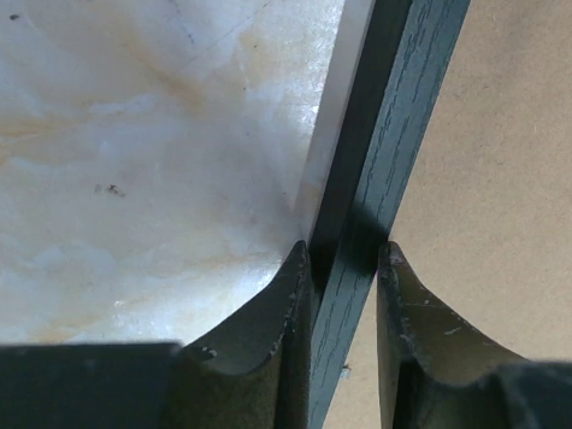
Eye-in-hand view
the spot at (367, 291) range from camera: 156mm
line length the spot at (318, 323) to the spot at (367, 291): 17mm
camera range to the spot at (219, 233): 140mm
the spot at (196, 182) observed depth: 129mm
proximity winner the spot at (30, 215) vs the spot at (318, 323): The spot at (30, 215)
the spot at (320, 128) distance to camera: 130mm
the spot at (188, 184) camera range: 129mm
